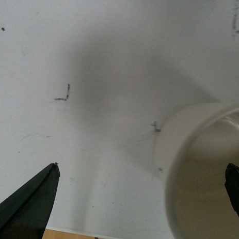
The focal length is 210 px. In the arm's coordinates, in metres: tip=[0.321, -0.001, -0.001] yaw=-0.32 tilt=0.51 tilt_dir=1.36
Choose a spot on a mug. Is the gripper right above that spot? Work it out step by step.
Mug: at (222, 162)
Where the gripper would land: (133, 141)
Offset right in the picture ≈ 0.078 m
Offset up in the picture ≈ -0.016 m
Picture right, in the arm's axes = (cos(yaw), sin(yaw)) = (cos(-0.32), sin(-0.32)) = (0.949, -0.315)
Picture up, in the arm's axes = (-sin(yaw), cos(yaw)) = (0.315, 0.949)
Move = offset right × picture right + offset up × picture up = 0.078 × (0.949, -0.315) + (-0.016) × (0.315, 0.949) = (0.069, -0.040) m
Goal = tip + move = (0.321, -0.001) + (0.069, -0.040) = (0.390, -0.041) m
Length of the move = √(0.069² + (-0.040)²) = 0.080 m
Lined up (within 0.02 m)? 0.080 ≥ 0.02, so no
